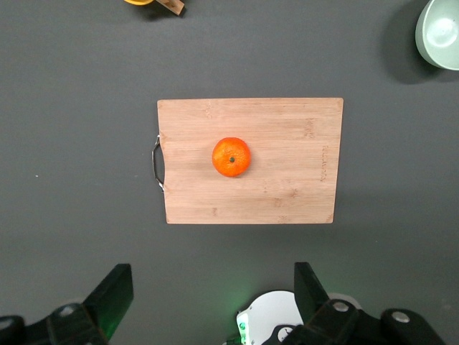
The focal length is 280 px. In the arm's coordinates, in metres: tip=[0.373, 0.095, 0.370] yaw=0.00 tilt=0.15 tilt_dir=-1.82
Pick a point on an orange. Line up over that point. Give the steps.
Orange: pixel (232, 152)
Where the gripper would land: (232, 169)
Gap right in the image ≈ -0.001 m
Gap up in the image ≈ 0.029 m
Image right, in the arm's axes = (cos(yaw), sin(yaw)) = (cos(0.00), sin(0.00)) = (1.000, 0.000)
Image up, in the arm's axes = (-sin(yaw), cos(yaw)) = (0.000, 1.000)
Move = gap right * image right + gap up * image up = -0.001 * (1.000, 0.000) + 0.029 * (0.000, 1.000) = (-0.001, 0.029) m
Goal = tip + move = (0.373, 0.095) + (-0.001, 0.029) = (0.372, 0.124) m
Length of the move = sqrt((-0.001)^2 + 0.029^2) = 0.029 m
Lined up to begin with (within 0.02 m)? 0.029 >= 0.02, so no
